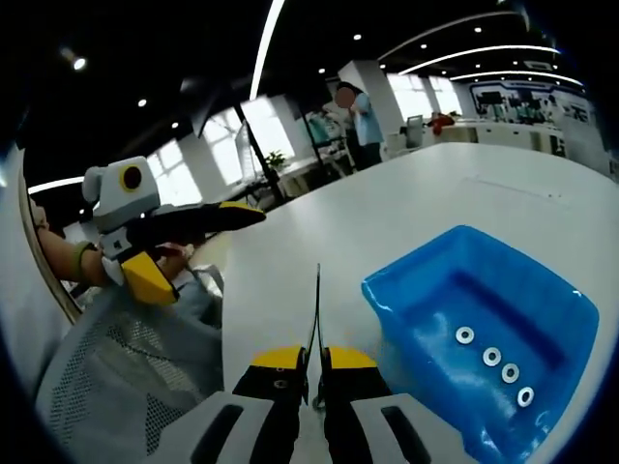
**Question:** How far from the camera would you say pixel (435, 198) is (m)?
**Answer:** Close to 0.334m.

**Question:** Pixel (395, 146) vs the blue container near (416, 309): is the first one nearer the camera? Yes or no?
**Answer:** No

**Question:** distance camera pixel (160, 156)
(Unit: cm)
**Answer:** It's 287.2cm away.

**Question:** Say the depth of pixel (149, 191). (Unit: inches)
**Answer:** Depth: 6.1in.

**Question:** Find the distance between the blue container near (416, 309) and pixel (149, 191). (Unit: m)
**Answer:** About 0.282m apart.

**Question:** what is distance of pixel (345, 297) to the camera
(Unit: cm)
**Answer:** Estimated at 21.7cm.

